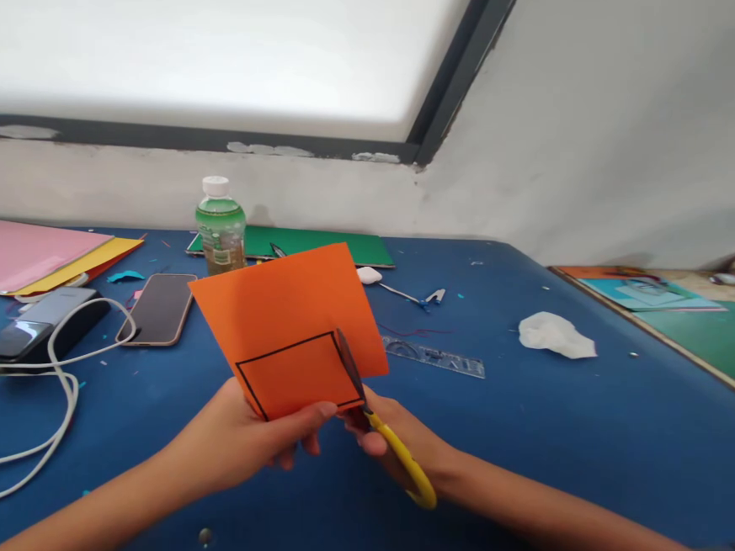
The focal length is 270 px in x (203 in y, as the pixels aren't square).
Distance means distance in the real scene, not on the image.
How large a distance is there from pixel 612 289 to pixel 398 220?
2.492 feet

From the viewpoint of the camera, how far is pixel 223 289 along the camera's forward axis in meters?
0.144

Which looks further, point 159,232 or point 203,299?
point 159,232

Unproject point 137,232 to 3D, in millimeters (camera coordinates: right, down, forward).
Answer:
(-479, -122, 455)

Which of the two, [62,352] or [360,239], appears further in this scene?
[360,239]

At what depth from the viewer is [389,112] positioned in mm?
513

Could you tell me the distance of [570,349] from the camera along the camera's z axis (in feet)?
1.610

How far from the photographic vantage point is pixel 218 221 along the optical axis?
0.292m

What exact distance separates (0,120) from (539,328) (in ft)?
3.129

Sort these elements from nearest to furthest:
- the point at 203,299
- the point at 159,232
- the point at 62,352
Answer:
the point at 203,299 < the point at 62,352 < the point at 159,232

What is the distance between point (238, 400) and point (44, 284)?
0.413 m

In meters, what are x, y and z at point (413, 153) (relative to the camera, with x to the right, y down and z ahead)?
(0.083, -0.315, 0.567)

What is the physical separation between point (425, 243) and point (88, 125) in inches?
28.59

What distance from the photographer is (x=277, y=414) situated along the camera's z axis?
0.167 metres

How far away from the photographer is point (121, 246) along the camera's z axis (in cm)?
39.9

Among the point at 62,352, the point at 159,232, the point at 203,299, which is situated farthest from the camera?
the point at 159,232

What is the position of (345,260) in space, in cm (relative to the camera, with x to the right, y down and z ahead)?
(-1.5, -1.3, 17.7)

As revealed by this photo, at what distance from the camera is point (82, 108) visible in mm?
316

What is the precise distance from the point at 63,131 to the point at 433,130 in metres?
0.644

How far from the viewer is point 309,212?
1.978ft

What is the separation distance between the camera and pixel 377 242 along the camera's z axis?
637 mm

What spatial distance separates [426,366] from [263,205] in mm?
510
